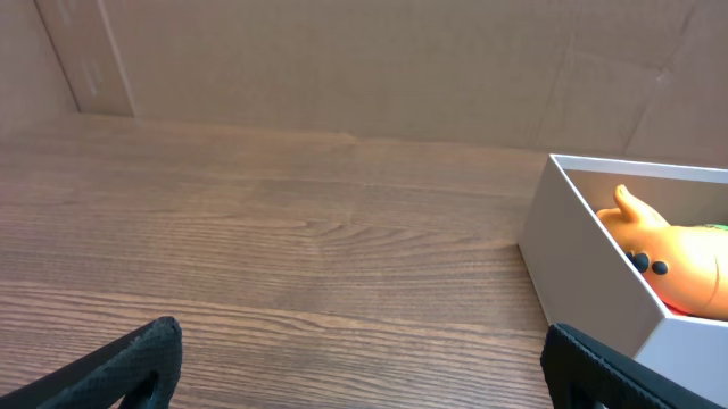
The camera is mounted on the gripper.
1. Which way is the box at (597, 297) from the fingertips, left or right, and how far (cm)? Just the number. Count right as positive.
14.8
2. How much does the wrist need to advance for the fingertips to be even with the yellow toy (cm)? Just the number.
12.6
3. lateral delta fingertips to the yellow toy
Use cm. Just the number. Use signs: + is right.
19.8
4. After a 30 centimetres push forward along its pointing axis, is the end effector still shy of the box? (yes/no)
No.
